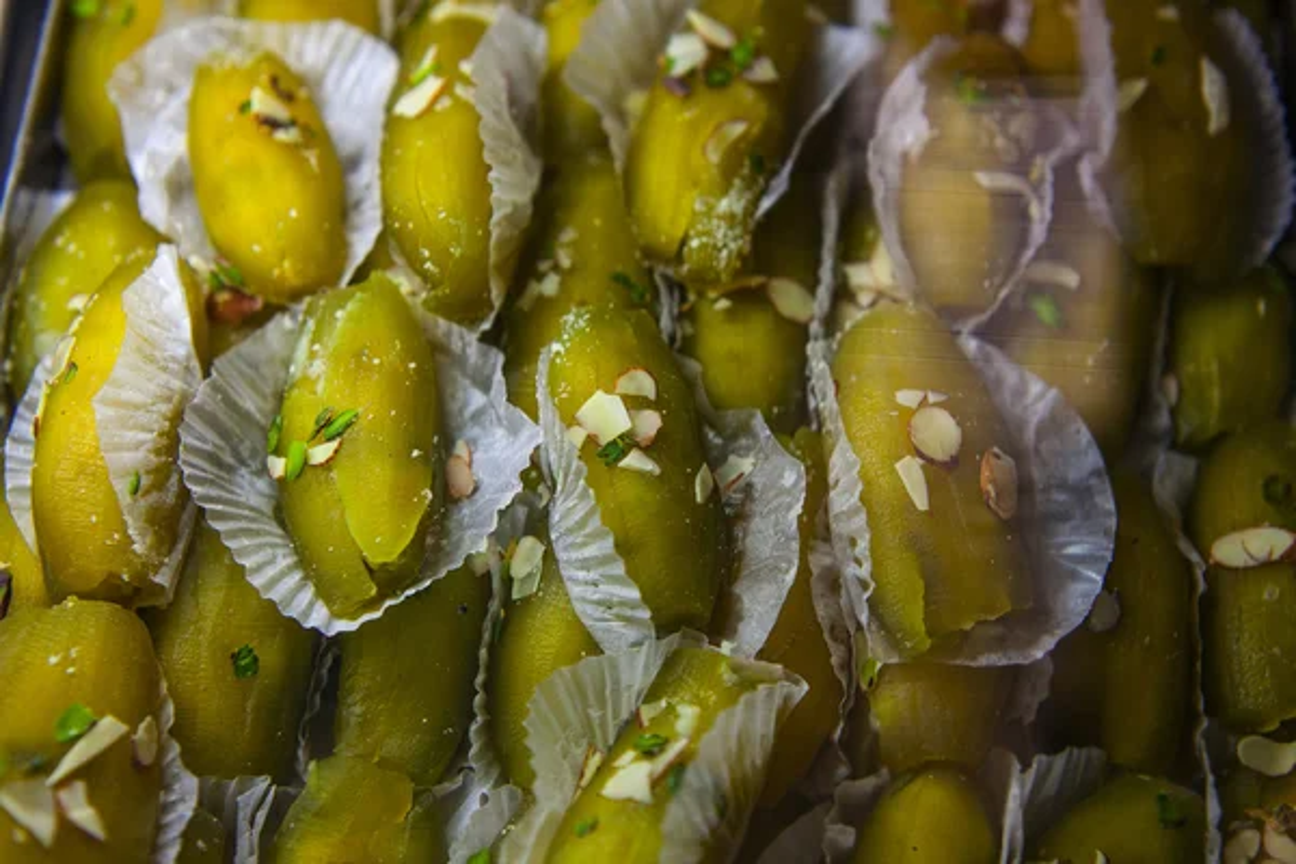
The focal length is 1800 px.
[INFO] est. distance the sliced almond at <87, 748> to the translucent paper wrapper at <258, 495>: 6 centimeters
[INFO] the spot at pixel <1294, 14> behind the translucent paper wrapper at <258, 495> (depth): 8 centimeters
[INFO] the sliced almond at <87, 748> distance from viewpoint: 31 centimeters
